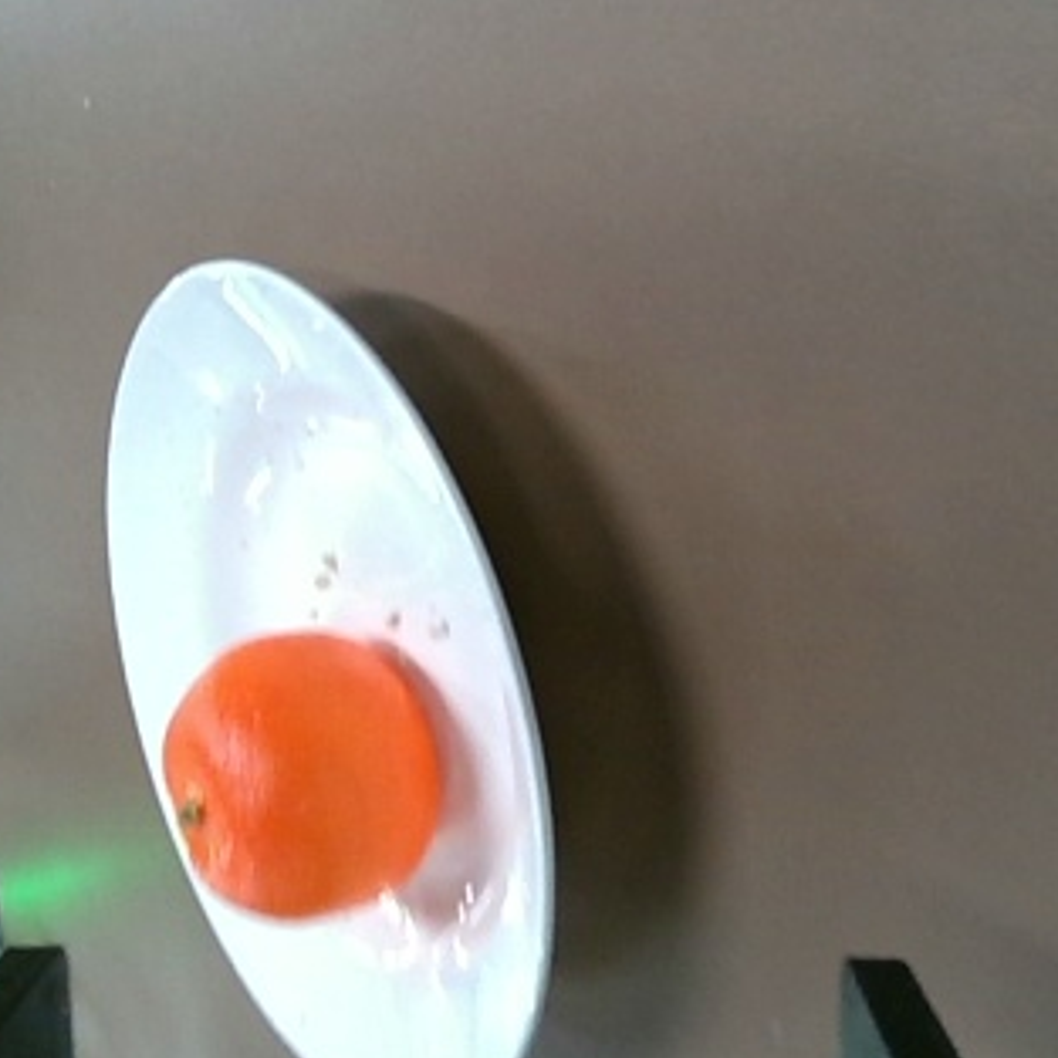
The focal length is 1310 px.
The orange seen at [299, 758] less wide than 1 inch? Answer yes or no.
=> No.
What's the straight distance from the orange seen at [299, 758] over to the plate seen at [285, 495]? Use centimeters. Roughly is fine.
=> 9 centimeters.
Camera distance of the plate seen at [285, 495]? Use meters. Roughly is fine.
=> 0.37 meters.
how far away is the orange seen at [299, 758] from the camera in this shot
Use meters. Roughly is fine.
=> 0.31 meters.
